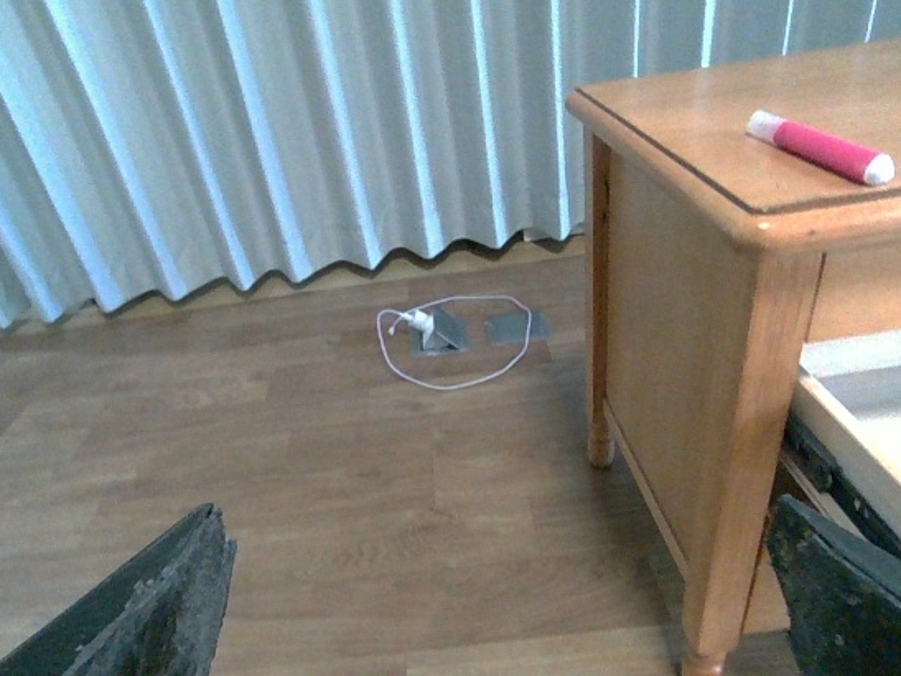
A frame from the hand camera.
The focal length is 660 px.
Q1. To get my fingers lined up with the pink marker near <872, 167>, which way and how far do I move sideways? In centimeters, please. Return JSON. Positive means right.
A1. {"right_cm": 23.1}

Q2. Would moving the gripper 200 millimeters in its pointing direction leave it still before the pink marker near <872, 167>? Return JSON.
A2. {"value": true}

